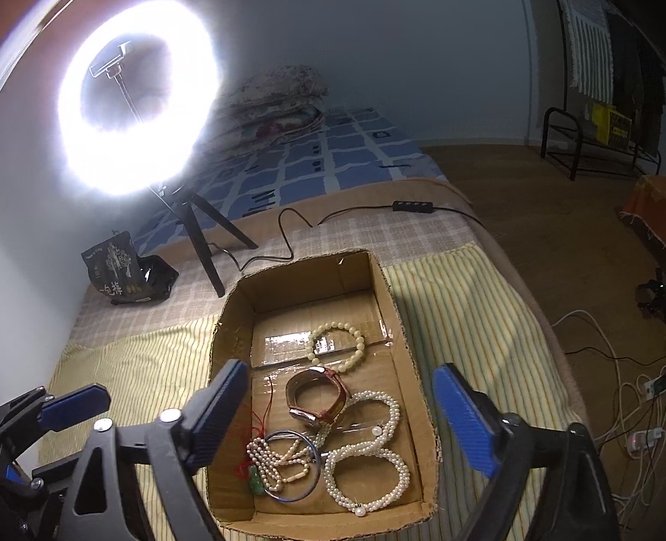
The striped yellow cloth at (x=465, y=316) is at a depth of 25.8cm.
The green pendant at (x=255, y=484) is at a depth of 17.3cm.
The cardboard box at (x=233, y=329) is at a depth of 27.4cm.
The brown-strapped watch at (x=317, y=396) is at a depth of 23.8cm.
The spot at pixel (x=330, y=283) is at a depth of 31.0cm.
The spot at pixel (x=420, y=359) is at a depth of 24.1cm.
